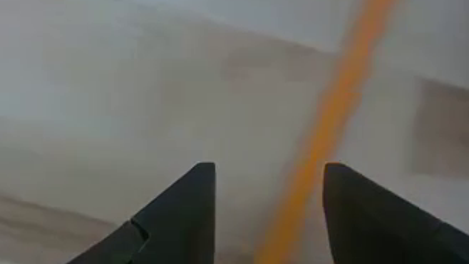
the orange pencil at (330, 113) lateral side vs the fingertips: right
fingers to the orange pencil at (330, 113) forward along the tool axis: 4.1 cm
